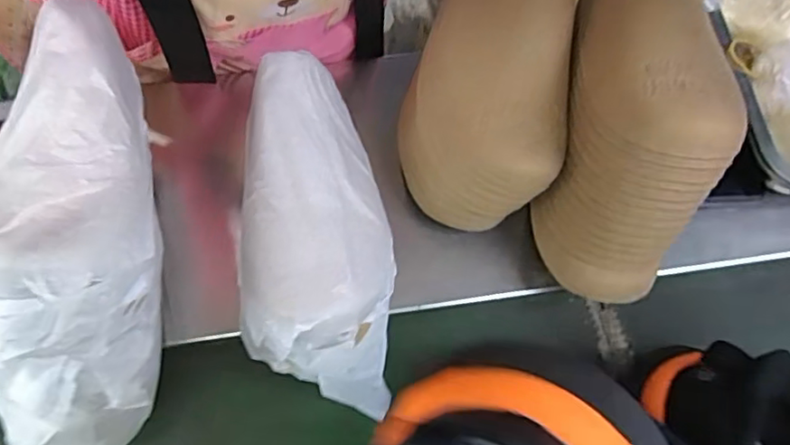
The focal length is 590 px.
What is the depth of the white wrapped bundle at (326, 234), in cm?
40.1
